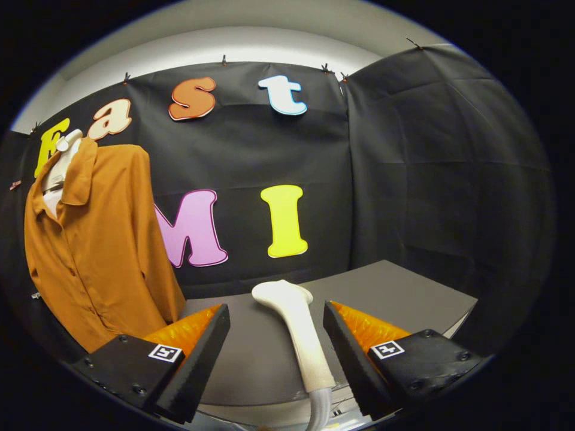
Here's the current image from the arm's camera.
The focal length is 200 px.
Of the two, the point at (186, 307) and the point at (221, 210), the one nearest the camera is the point at (186, 307).
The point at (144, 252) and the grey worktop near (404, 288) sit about 19.1 inches from each other.
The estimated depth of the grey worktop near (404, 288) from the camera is 12.7 inches.
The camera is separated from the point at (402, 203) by 29.5 inches.
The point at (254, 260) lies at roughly 30.1 inches from the camera.
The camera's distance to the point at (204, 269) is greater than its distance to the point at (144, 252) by 17.6 inches.
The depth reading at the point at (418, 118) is 23.8 inches.
